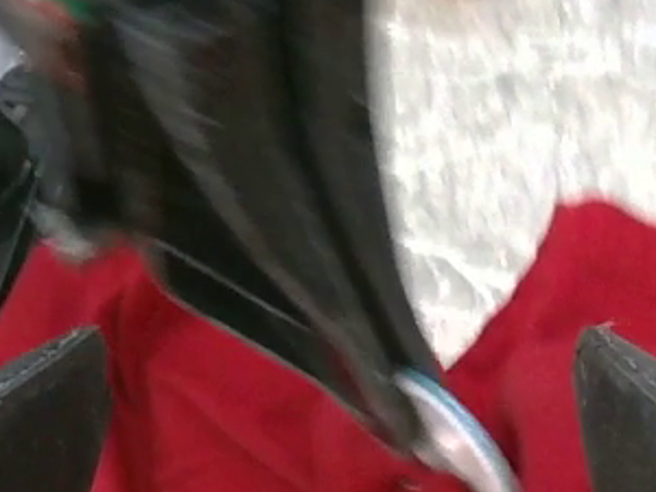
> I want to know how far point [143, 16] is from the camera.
Around 14.3 centimeters
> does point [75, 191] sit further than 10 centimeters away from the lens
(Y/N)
Y
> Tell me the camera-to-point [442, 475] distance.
Around 21.0 centimeters
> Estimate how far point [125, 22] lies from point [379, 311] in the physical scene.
Around 8.2 centimeters
